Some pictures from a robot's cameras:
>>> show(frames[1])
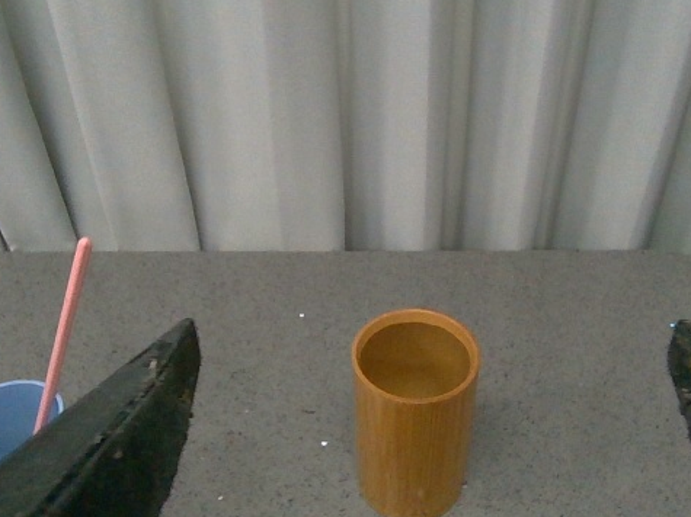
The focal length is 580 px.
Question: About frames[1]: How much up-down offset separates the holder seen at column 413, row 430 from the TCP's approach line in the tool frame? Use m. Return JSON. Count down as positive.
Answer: {"down_m": 0.229}

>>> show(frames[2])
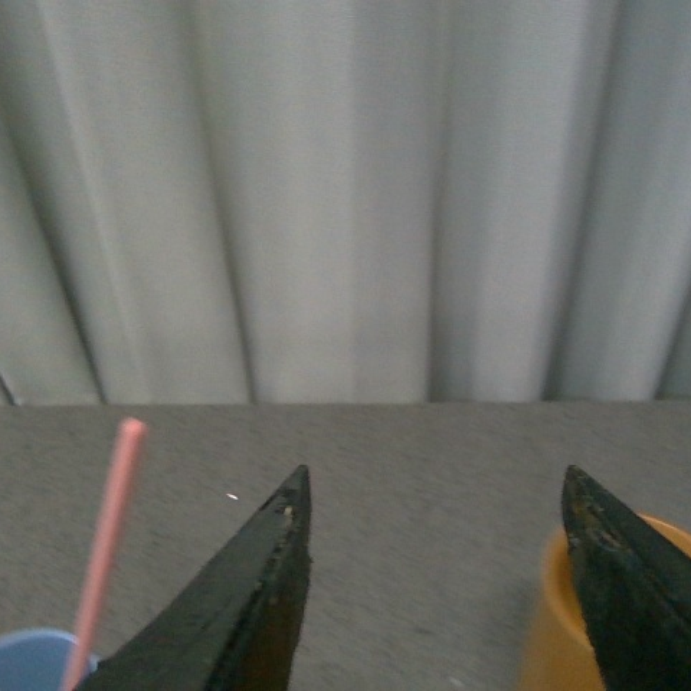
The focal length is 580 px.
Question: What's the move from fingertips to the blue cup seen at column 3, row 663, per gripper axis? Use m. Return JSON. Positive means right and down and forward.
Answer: {"right_m": -0.168, "down_m": 0.165, "forward_m": 0.066}

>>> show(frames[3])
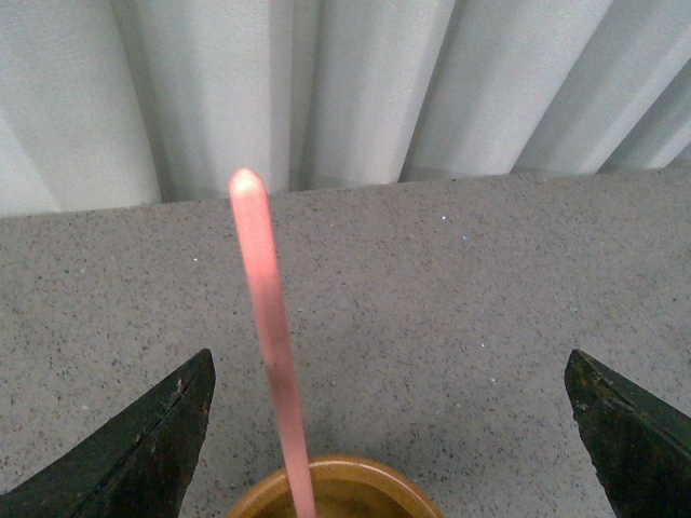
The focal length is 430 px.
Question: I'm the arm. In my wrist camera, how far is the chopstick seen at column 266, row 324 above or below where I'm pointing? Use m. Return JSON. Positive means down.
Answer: {"down_m": -0.010}

